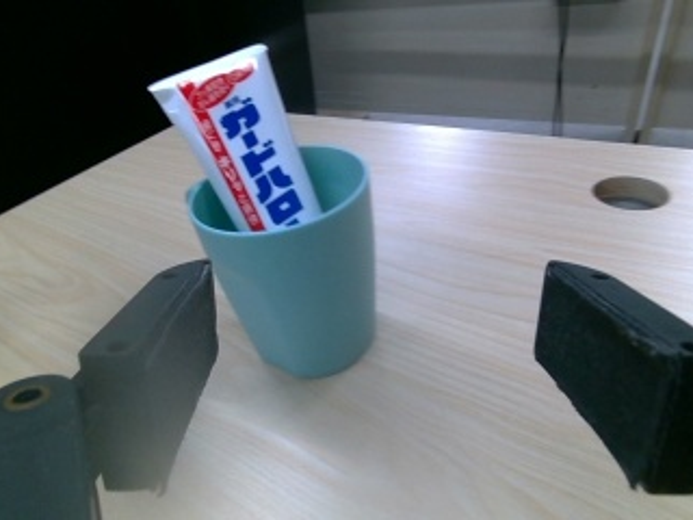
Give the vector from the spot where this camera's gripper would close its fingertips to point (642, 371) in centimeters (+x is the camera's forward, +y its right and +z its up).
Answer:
(-4.2, 3.8, -0.8)

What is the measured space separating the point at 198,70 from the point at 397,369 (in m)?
0.183

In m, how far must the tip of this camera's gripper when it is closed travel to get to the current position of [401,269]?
0.206

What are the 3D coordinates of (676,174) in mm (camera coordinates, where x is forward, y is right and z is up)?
(359, 248, 64)

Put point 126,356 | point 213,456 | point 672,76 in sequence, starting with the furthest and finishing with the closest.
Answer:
point 672,76, point 213,456, point 126,356

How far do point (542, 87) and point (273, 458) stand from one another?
1.397m

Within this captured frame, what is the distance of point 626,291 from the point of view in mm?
84

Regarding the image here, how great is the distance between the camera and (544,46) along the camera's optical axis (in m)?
1.277

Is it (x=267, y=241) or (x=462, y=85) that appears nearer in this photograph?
(x=267, y=241)

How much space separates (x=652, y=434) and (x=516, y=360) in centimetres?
18.0

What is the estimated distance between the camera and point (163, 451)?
0.238ft

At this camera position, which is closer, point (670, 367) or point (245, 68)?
point (670, 367)

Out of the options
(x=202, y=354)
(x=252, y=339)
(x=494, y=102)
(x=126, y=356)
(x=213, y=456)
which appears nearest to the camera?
(x=126, y=356)

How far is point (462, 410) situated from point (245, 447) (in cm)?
10.6

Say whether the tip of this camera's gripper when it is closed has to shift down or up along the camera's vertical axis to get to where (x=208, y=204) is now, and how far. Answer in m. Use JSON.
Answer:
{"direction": "up", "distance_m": 0.037}

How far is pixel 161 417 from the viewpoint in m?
0.071

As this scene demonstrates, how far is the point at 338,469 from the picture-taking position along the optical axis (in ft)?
0.686

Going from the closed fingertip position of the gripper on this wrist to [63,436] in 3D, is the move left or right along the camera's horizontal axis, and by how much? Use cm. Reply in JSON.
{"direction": "left", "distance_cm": 3.8}

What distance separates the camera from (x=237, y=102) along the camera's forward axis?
226 mm

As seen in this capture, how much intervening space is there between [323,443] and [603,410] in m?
0.162

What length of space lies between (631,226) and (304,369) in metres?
0.237

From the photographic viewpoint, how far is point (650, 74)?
3.795 ft

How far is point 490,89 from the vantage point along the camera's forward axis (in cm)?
144.0

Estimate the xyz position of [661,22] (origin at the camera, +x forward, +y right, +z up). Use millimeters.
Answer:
(1088, 719, 542)

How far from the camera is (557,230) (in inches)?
12.79

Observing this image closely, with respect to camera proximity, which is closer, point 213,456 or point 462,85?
point 213,456

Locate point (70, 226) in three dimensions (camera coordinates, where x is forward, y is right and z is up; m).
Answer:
(0.448, -0.269, 0.033)
